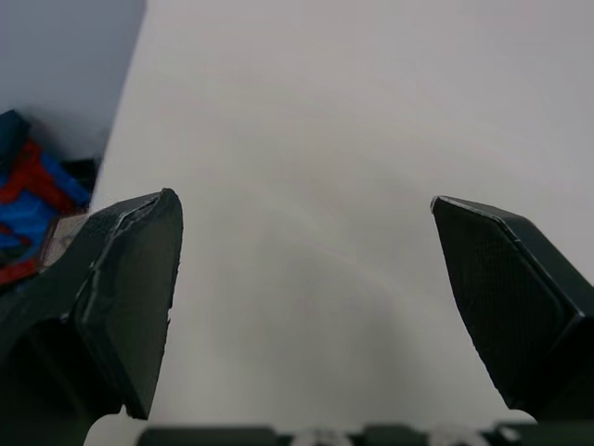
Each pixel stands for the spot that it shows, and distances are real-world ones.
> Let me check the distance from pixel (31, 144) to pixel (524, 310).
~104.1 cm
> Depth-wise, which is further back, pixel (31, 144) or pixel (156, 214)?
Pixel (31, 144)
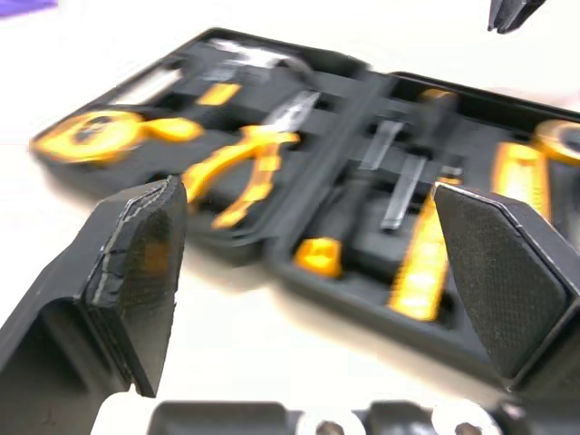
> Let me check the distance from pixel (280, 357) to pixel (443, 390).
~7.7 cm
> Depth-wise, which is further back, pixel (440, 206) or pixel (126, 366)?
Pixel (440, 206)
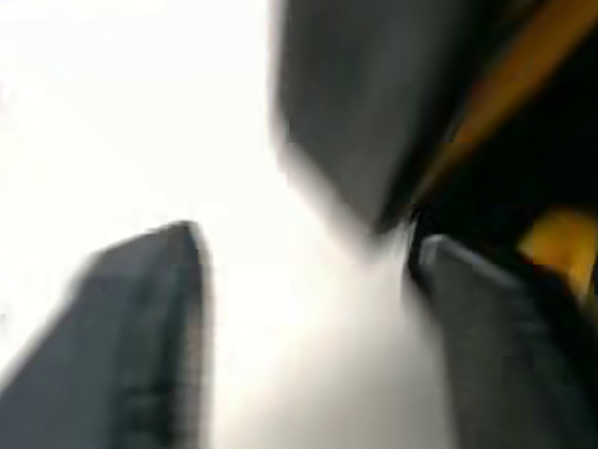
> Let me check the distance from pixel (73, 324) to pixel (560, 292).
~5.0 cm
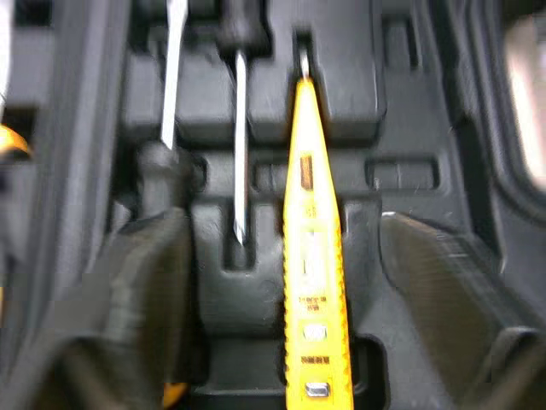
> Let me check the distance from pixel (320, 270) to pixel (235, 207).
~3.6 cm
